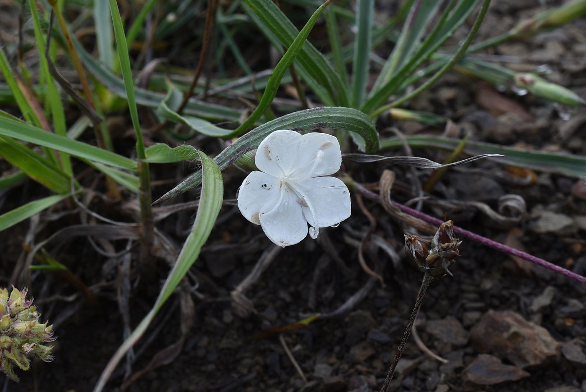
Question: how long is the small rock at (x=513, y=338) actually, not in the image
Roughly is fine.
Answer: 3 centimeters.

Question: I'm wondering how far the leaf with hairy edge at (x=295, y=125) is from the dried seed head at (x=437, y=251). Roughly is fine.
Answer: 5 centimeters.

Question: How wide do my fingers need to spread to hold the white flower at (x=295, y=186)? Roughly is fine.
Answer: 3 centimeters.

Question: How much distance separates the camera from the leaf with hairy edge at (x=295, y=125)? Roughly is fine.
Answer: 19 centimeters.

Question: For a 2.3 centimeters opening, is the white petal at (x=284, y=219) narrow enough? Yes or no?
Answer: Yes.

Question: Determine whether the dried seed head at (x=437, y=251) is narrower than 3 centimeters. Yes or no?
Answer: Yes.

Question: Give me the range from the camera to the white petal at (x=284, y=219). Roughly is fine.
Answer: 19 centimeters.

